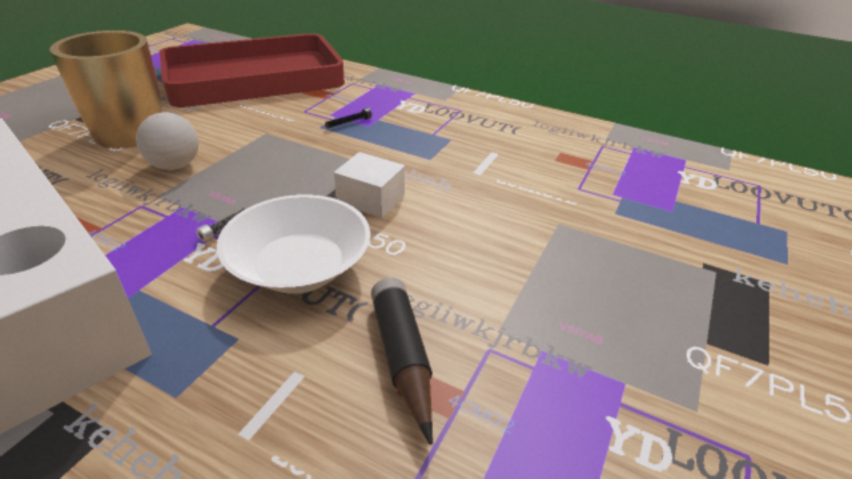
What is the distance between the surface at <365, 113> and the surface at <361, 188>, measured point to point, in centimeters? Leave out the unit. 13.6
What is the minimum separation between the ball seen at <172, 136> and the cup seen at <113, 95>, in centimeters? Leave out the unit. 2.4
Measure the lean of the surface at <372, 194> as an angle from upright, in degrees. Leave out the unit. 0
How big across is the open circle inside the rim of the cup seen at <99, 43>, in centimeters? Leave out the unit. 5.2
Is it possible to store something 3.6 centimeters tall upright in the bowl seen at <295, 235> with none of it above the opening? Nope.
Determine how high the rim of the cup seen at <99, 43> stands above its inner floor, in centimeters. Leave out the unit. 6.7
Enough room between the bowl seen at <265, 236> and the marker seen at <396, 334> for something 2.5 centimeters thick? Nope.
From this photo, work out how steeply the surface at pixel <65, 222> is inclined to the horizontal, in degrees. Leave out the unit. 1
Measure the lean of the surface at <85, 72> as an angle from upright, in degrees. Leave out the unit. 1
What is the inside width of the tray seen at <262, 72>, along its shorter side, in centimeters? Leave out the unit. 9.2
